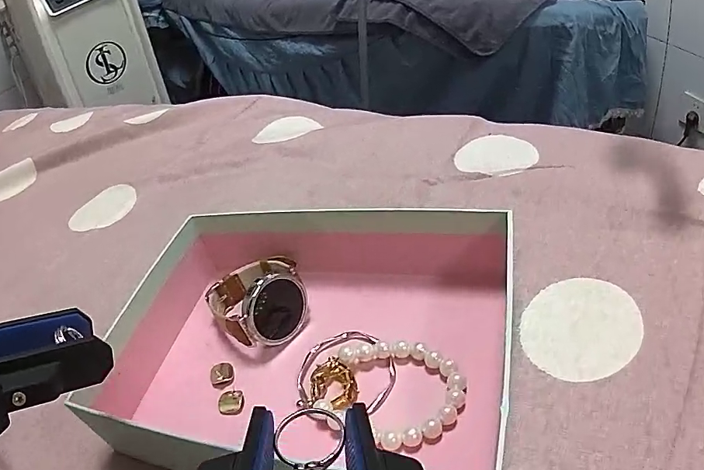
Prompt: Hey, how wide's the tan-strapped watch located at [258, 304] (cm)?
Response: 5.1 centimetres

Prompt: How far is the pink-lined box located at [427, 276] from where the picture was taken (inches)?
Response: 10.8 inches

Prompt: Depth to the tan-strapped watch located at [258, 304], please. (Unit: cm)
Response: 25.0 centimetres

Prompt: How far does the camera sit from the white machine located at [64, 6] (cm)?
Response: 104.3 centimetres

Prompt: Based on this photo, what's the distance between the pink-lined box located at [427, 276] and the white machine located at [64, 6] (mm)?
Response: 1364 millimetres

